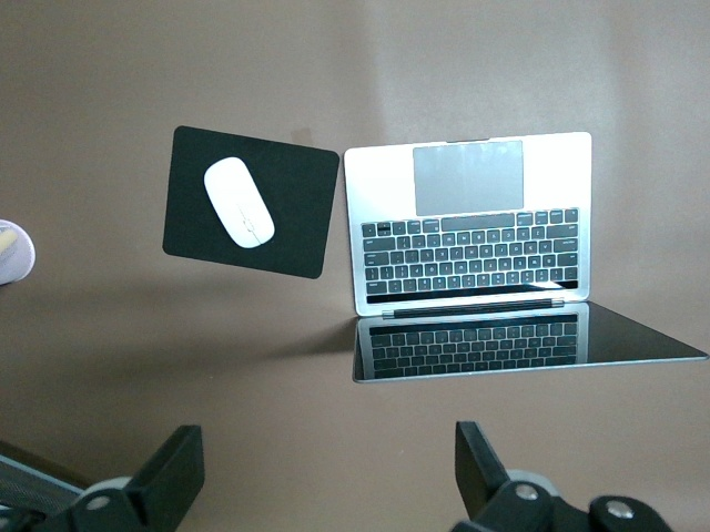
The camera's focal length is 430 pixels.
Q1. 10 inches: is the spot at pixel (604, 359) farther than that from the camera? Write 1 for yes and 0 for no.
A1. 1

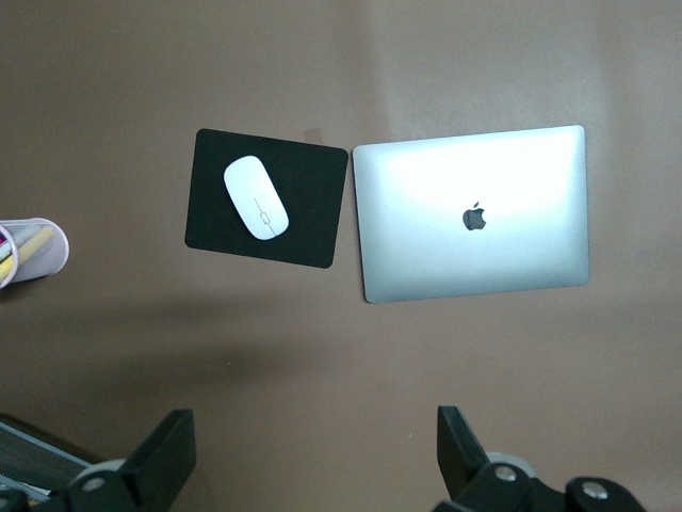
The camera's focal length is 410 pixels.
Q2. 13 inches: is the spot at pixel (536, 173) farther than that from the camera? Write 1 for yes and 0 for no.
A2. 1

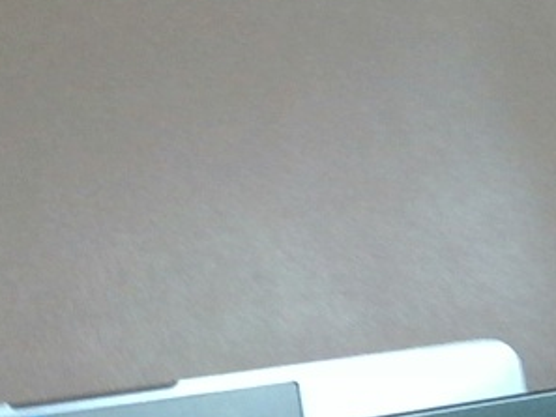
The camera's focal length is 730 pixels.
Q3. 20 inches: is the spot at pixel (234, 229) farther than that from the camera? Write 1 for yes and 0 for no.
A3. 0

